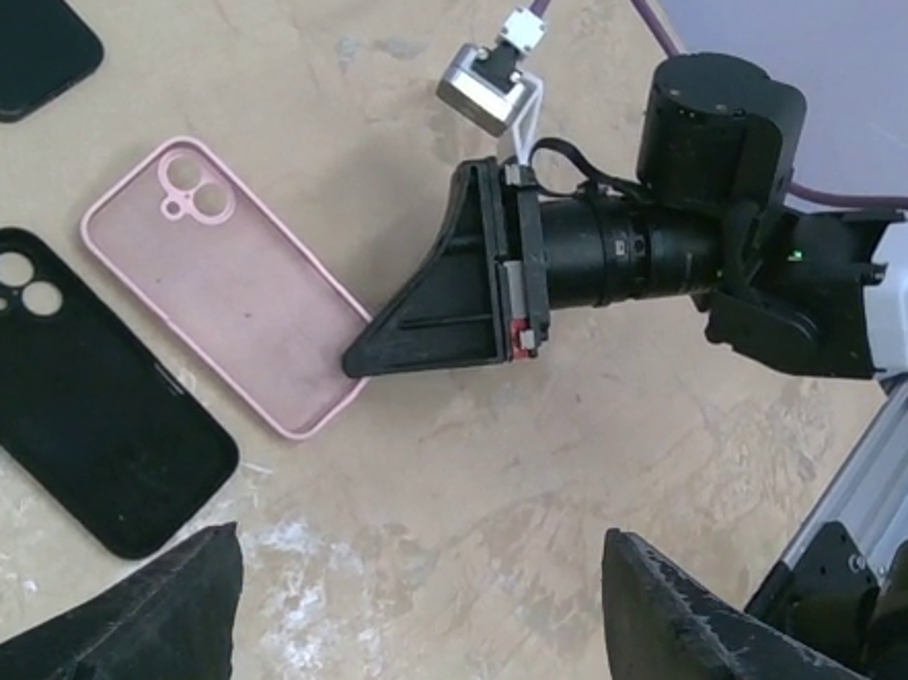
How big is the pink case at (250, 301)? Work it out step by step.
True span ~ 15.9 cm
Opposite edges: (126, 177), (350, 400)
Apparent span = sqrt((350 - 126)**2 + (400 - 177)**2) = 316 px
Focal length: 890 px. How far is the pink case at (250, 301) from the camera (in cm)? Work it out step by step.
Distance from the camera = focal length * true span / apparent span = 890 * 15.9 / 316 = 44.8 cm
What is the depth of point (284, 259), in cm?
47.7
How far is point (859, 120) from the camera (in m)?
0.713
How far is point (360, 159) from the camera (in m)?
0.522
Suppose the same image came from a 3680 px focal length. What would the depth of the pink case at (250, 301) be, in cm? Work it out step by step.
Distance from the camera = focal length * true span / apparent span = 3680 * 15.9 / 316 = 185.2 cm
